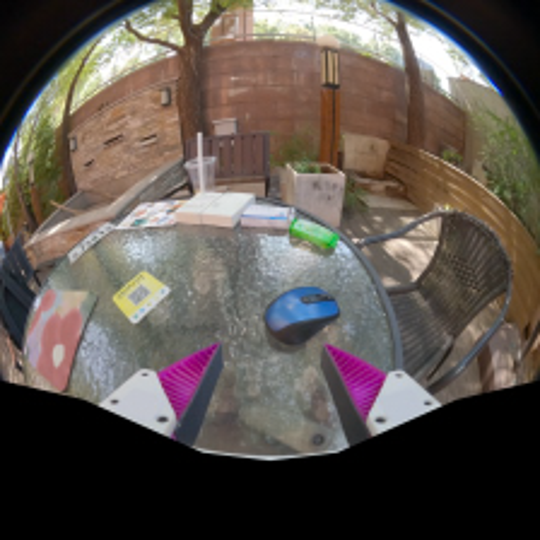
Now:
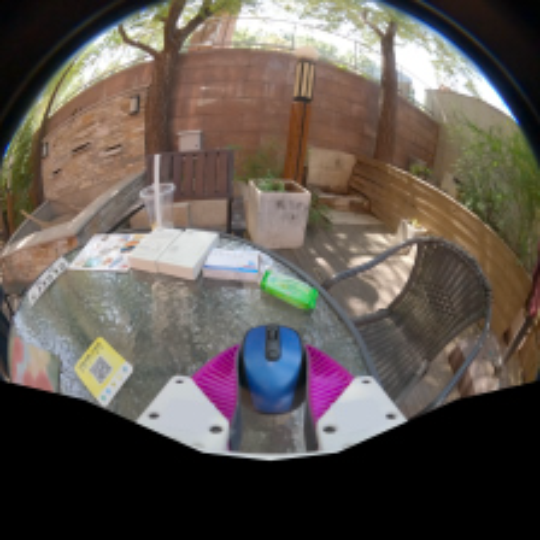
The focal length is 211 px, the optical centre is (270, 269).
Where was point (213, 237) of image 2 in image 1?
[249, 197]
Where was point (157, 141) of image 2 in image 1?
[193, 129]
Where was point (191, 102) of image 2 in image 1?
[222, 92]
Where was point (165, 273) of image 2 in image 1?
[207, 224]
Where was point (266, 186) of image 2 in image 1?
[302, 168]
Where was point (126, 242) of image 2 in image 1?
[172, 206]
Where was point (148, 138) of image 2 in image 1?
[183, 127]
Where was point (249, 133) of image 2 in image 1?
[283, 120]
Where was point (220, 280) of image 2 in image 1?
[255, 228]
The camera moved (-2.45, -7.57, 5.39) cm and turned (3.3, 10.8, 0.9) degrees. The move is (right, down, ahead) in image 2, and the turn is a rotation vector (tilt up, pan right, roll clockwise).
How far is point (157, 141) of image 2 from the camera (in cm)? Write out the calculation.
Match in image 1: (193, 129)
Lens distortion: too large to triangulate
Estimated depth ~ 210.9 cm
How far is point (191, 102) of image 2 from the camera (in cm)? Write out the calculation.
Match in image 1: (222, 92)
Lens distortion: too large to triangulate
Estimated depth ~ 212.6 cm
